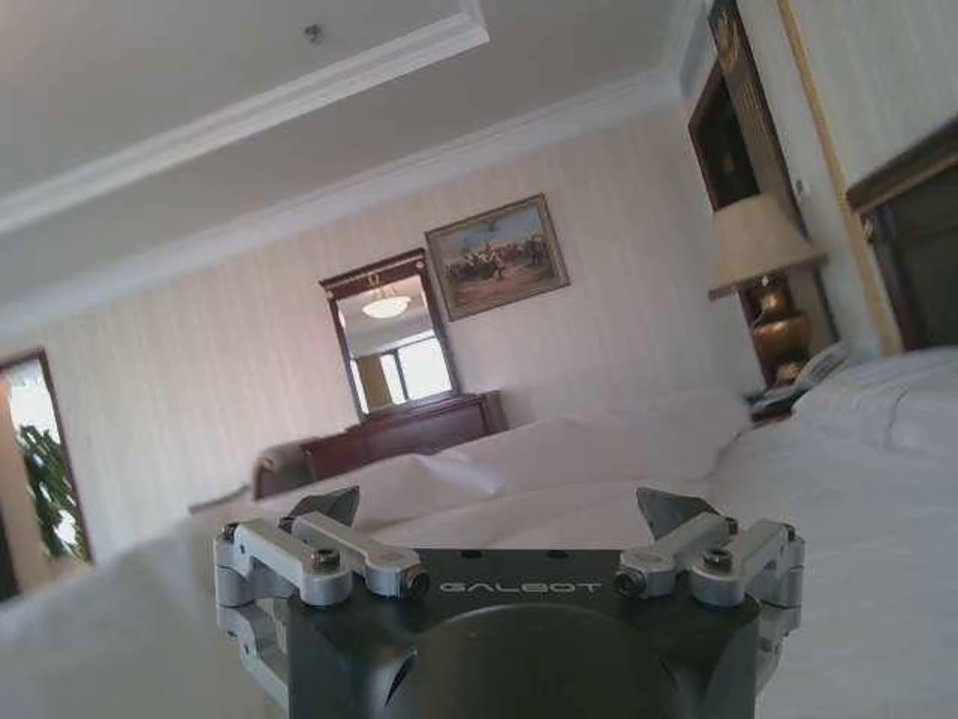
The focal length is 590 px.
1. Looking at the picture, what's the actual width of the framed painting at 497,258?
Approximately 786 mm.
